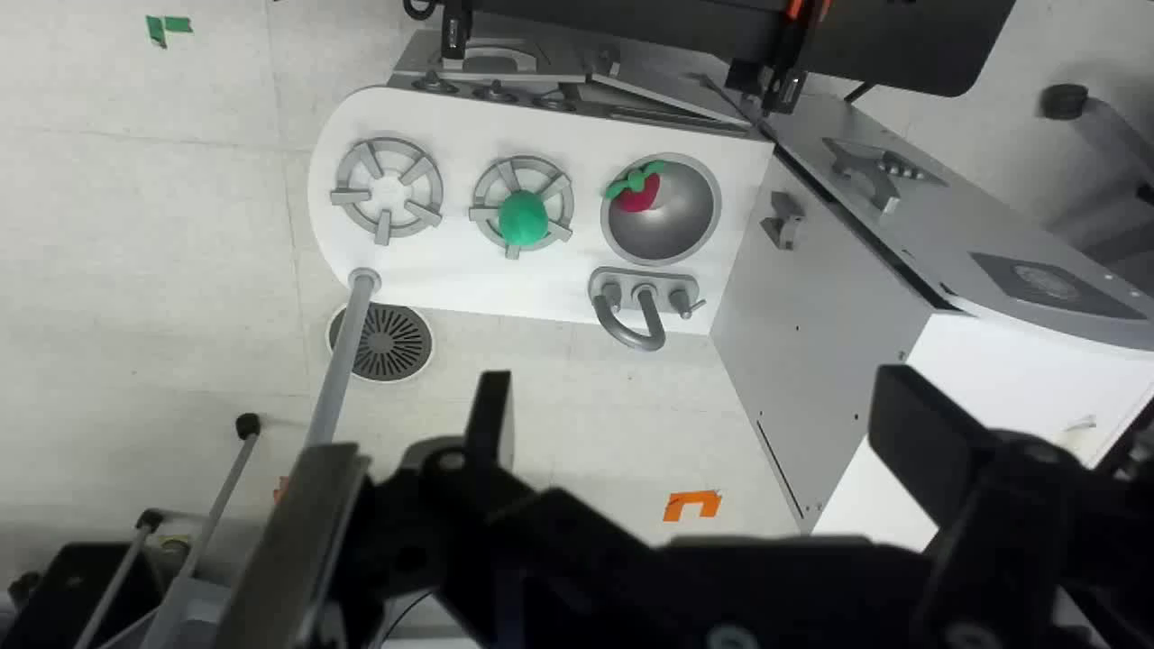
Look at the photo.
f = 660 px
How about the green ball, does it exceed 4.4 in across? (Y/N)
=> N
